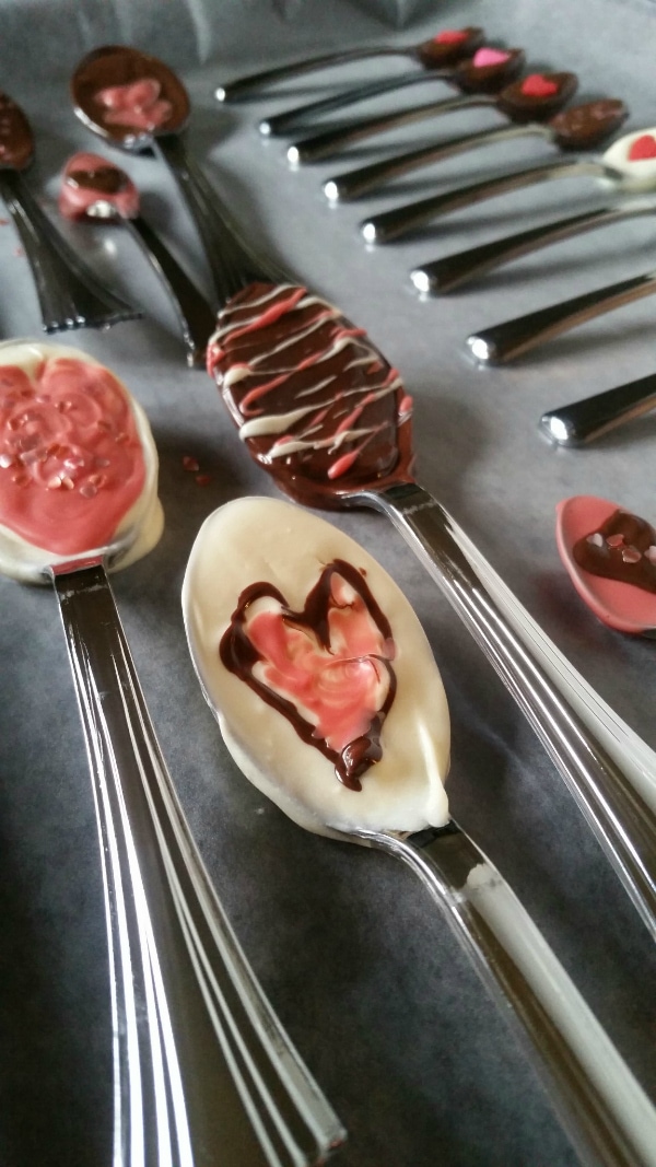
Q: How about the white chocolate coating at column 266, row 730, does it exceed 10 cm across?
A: No.
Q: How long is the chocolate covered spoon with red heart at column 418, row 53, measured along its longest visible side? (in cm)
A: 10.0
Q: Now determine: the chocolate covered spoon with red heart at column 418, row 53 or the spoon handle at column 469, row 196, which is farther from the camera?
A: chocolate covered spoon with red heart
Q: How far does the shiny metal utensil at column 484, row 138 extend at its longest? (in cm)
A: 10.5
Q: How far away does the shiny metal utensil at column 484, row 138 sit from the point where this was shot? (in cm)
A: 35.5
